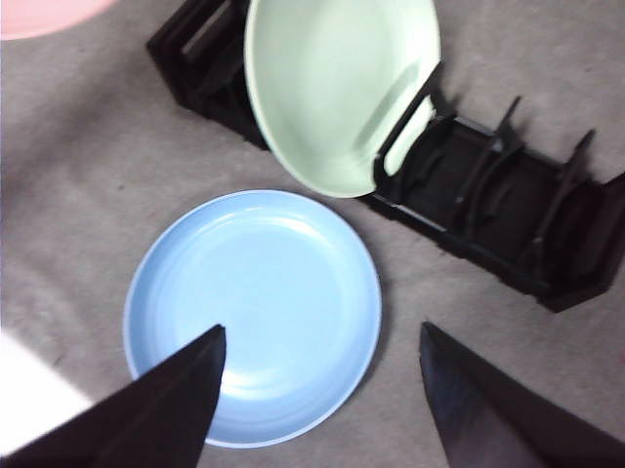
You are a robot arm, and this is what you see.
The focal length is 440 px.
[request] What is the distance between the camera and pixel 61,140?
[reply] 439 mm.
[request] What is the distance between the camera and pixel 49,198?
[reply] 418 mm.
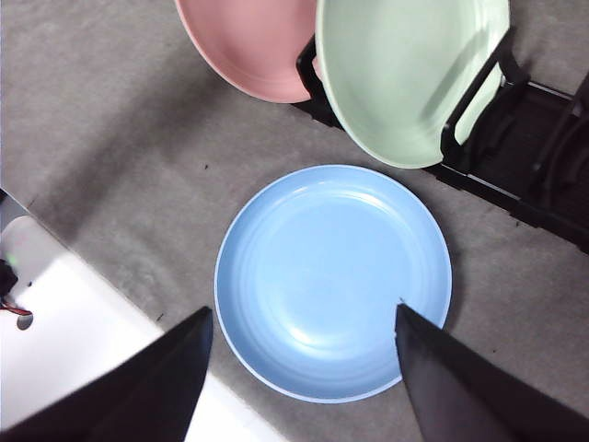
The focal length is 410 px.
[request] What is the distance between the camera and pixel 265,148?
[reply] 430 mm.
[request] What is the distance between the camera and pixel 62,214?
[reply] 467 mm.
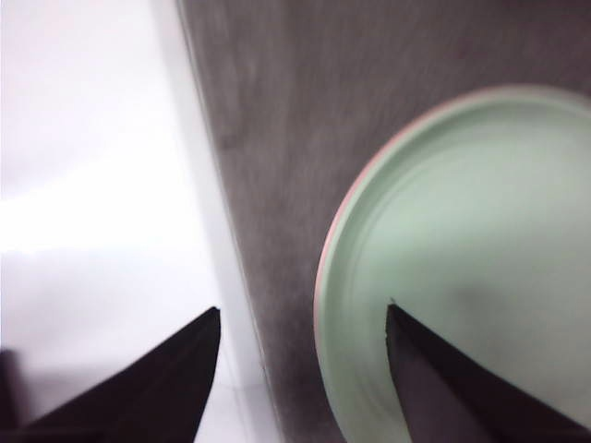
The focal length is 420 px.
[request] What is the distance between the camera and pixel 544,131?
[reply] 216 mm.
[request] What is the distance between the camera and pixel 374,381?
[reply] 222 mm.
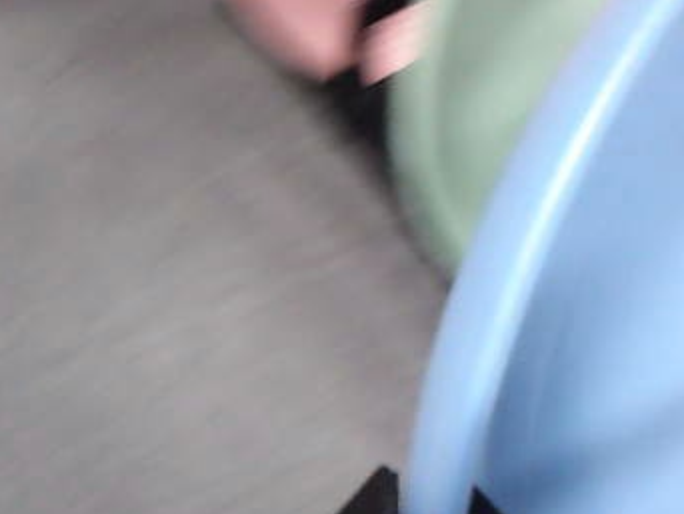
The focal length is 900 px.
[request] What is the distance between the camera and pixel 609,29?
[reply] 93 mm.
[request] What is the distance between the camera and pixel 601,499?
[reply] 155 mm.
